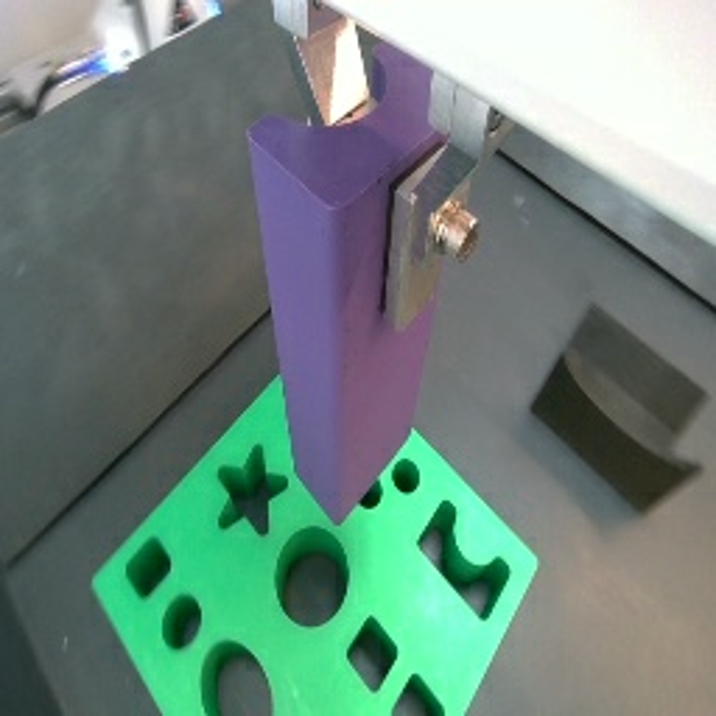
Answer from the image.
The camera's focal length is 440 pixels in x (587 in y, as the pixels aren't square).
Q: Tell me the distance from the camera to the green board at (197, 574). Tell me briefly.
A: Looks like 30.8 centimeters.
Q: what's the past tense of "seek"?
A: sought
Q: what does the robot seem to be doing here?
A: It seems to be fitting a held block into a matching hole in a board.
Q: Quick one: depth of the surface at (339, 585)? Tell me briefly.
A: Somewhere near 34.9 centimeters.
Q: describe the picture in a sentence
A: A metal gripper holds a tall purple block with a curved notch above a green board with shaped cutouts, while a dark block with a curved cutout lies off to the right.
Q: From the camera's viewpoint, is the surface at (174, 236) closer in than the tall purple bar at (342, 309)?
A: Nope.
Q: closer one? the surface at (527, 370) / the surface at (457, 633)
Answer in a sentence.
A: The surface at (457, 633) is nearer.
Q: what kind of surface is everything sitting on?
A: a flat dark grey surface
